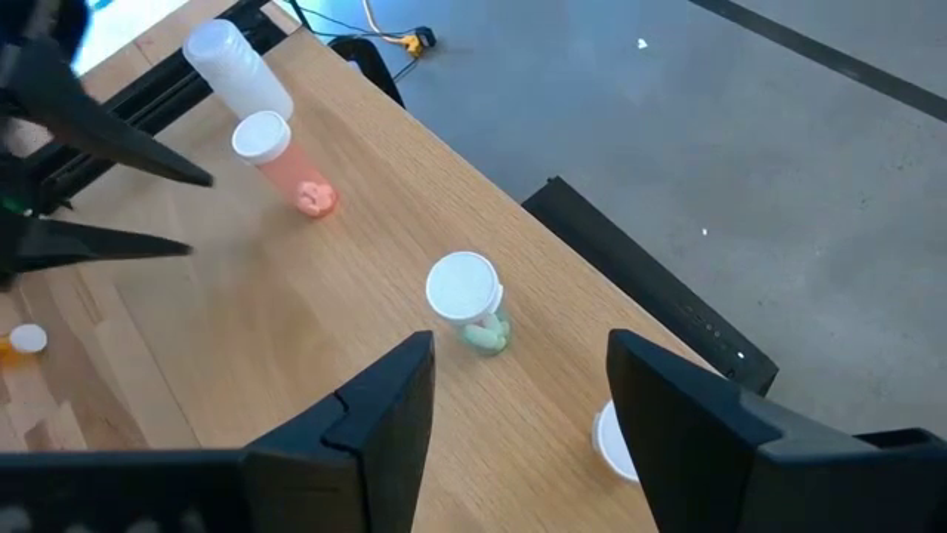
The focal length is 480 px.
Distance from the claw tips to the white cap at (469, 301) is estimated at 65 millimeters.
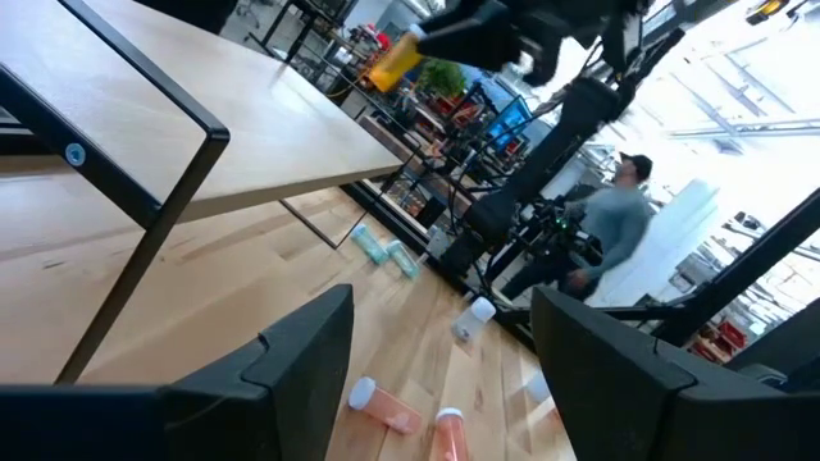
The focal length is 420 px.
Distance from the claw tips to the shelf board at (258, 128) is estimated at 200 millimeters.
